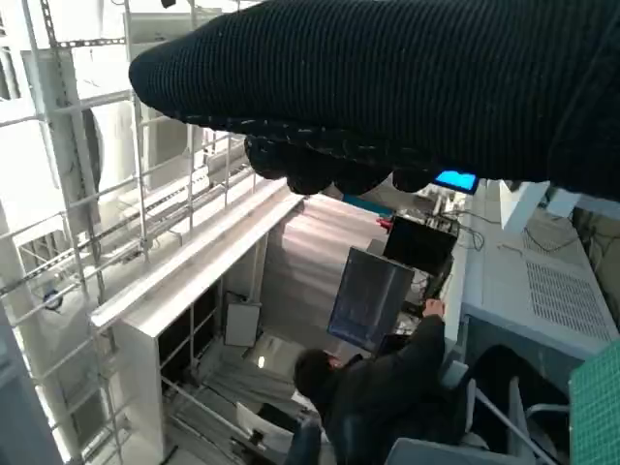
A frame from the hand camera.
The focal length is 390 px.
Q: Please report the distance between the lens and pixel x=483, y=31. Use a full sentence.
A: Pixel x=483, y=31 appears at a camera distance of 2.1 in.
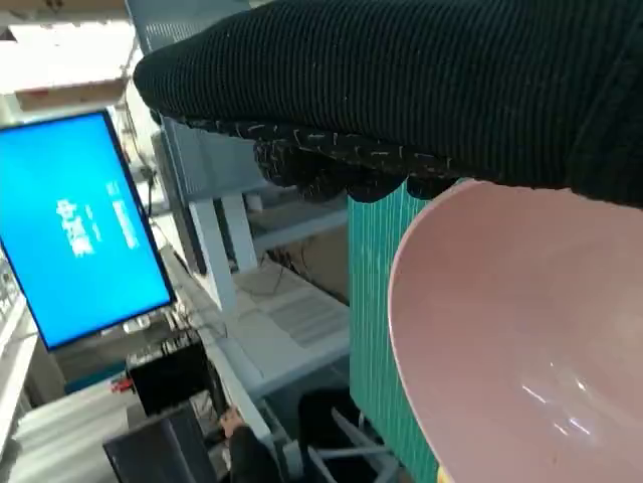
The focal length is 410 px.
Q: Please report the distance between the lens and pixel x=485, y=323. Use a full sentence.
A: Pixel x=485, y=323 appears at a camera distance of 7.3 in.
